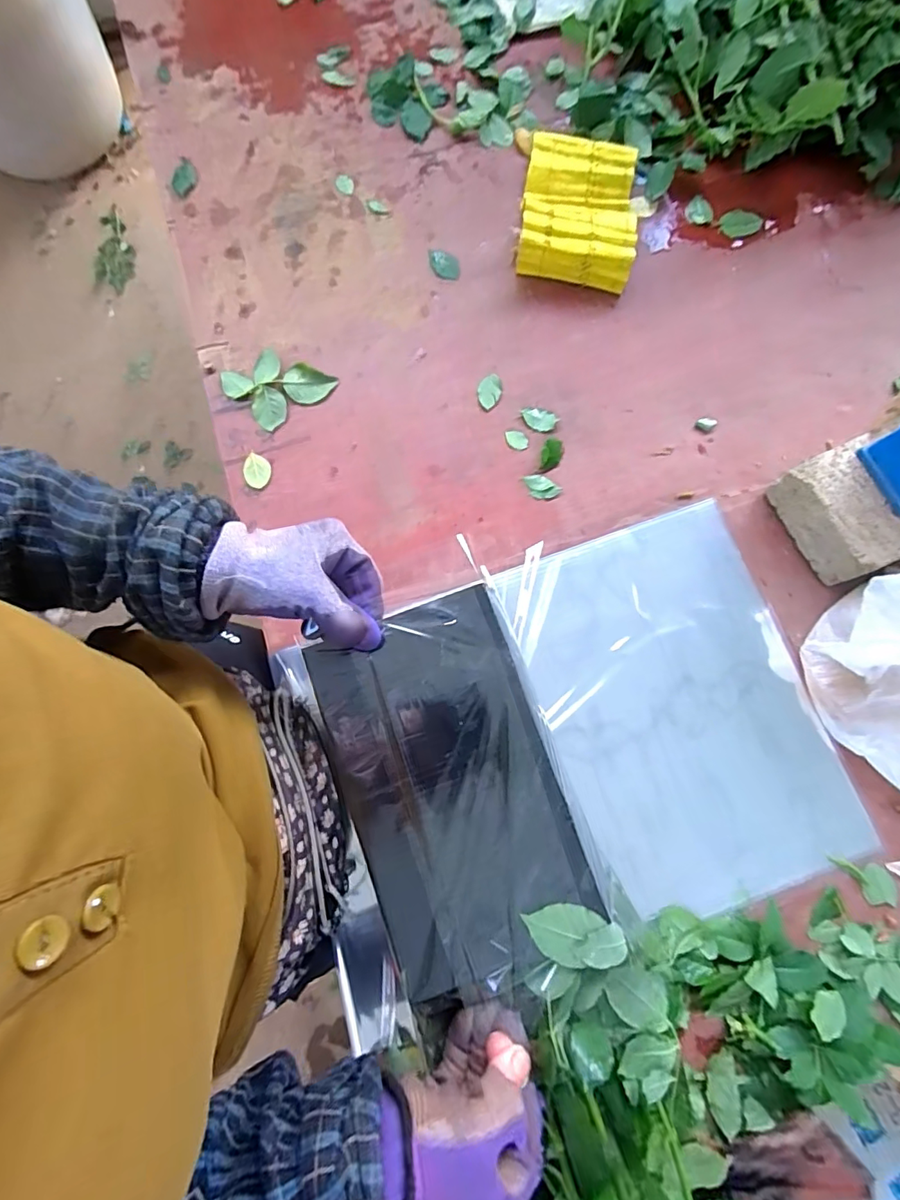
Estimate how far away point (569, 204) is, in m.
0.506
